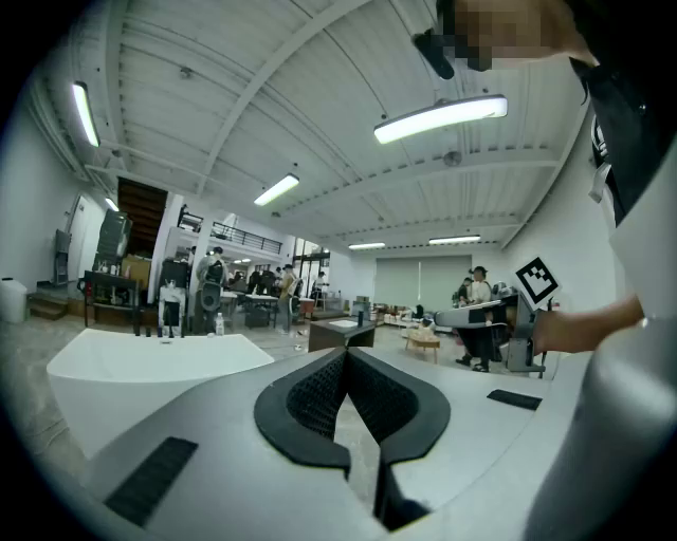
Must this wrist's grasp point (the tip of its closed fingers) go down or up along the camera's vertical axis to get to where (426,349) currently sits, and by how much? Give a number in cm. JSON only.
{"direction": "down", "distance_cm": 172.8}

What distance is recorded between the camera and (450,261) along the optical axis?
4657 millimetres

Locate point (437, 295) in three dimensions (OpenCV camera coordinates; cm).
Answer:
(313.0, 85.5, 479.9)

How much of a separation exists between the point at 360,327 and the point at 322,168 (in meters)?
2.29

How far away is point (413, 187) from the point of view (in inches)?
93.10

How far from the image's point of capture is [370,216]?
11.733 ft

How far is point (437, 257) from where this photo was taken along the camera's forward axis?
16.052 ft

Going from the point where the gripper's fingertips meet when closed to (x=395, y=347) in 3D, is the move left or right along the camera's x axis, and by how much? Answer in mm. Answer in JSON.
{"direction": "right", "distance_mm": 1164}

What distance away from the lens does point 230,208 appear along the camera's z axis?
308.3 cm

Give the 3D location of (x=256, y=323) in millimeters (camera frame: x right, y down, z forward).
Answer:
(-2130, 1359, 3607)

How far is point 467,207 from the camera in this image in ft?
8.42

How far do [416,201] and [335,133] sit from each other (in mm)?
1931

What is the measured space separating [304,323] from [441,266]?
474.5 centimetres

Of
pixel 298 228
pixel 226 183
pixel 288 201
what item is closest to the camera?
pixel 226 183

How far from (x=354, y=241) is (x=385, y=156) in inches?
121.23

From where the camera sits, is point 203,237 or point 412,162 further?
point 203,237

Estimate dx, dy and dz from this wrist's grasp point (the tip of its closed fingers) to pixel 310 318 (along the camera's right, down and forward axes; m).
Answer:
(-1.036, 1.547, 4.918)

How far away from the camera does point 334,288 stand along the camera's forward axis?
20.235 ft

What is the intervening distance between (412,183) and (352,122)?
4.485 ft

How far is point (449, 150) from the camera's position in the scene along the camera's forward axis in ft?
4.86

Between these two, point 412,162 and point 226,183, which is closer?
point 412,162

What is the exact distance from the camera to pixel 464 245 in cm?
432.7

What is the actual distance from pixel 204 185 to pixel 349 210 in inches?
123.60

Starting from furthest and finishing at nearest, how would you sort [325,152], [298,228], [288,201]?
1. [298,228]
2. [288,201]
3. [325,152]

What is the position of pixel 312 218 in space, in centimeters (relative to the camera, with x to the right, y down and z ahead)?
(-75.4, -131.2, 394.7)

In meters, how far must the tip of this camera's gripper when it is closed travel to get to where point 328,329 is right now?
1.59

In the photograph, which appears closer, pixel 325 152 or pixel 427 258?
pixel 325 152
